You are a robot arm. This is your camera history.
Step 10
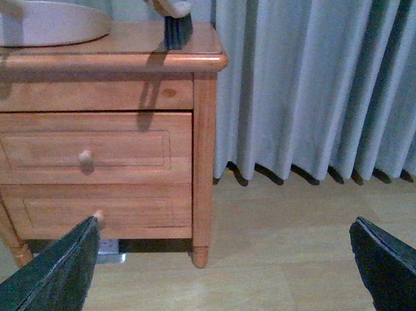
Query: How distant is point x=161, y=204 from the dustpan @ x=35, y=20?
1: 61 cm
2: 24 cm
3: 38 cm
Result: 3
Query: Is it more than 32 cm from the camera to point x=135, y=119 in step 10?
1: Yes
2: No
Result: 1
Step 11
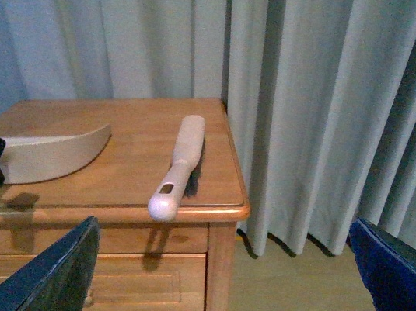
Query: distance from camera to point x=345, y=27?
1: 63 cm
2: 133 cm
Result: 1
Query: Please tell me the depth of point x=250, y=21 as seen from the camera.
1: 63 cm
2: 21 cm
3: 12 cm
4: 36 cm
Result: 1
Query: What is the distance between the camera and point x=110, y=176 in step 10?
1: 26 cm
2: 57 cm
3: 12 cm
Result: 2
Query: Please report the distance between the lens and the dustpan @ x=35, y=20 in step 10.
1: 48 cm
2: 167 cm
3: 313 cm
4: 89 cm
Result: 1
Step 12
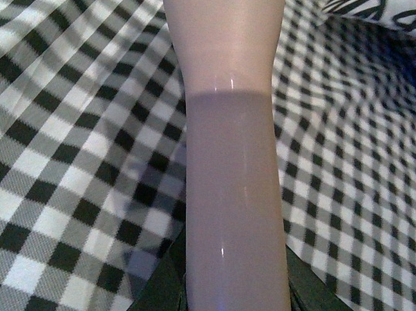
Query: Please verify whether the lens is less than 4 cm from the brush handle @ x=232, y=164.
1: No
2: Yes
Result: 1
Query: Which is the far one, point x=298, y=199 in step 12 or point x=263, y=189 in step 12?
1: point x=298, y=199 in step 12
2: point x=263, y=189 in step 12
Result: 1
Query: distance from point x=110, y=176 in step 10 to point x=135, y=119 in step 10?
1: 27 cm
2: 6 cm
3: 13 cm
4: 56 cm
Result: 3
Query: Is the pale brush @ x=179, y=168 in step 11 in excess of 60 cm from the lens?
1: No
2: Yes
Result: 1
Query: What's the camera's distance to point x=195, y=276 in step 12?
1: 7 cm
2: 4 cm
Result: 1
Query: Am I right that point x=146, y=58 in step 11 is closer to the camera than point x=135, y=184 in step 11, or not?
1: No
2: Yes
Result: 1
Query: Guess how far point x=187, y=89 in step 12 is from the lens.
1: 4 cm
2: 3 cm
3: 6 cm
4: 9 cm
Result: 4
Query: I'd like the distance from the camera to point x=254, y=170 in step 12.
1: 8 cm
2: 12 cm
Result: 1
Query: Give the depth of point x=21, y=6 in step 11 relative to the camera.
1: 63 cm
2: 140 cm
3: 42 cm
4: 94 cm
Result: 1
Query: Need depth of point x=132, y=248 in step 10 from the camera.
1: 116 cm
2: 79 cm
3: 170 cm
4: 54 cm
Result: 2
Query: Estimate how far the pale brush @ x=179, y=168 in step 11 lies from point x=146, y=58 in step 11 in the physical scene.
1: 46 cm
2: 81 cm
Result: 1
